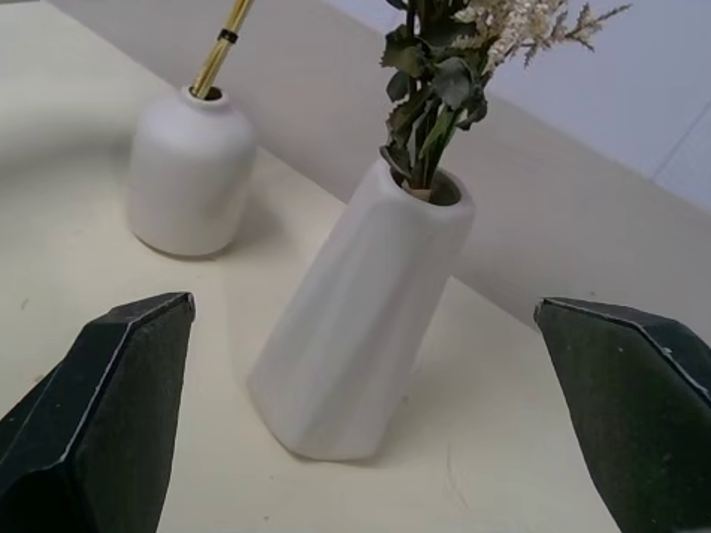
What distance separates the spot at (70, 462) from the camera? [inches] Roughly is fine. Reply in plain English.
2 inches or so.
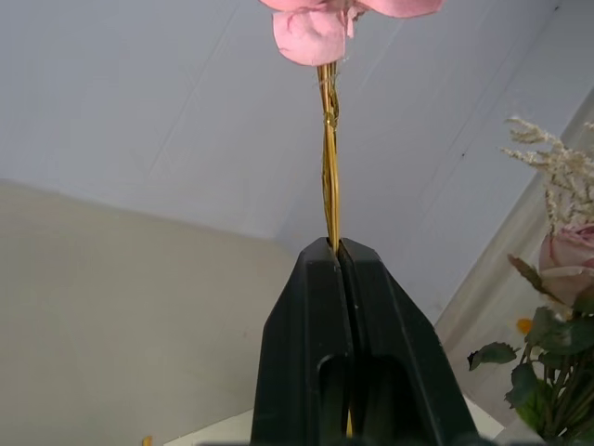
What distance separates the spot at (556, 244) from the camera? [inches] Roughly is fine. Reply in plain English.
7 inches or so.
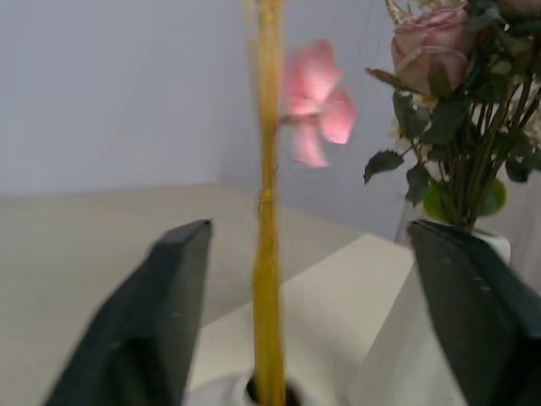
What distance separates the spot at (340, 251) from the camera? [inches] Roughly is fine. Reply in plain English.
24 inches or so.
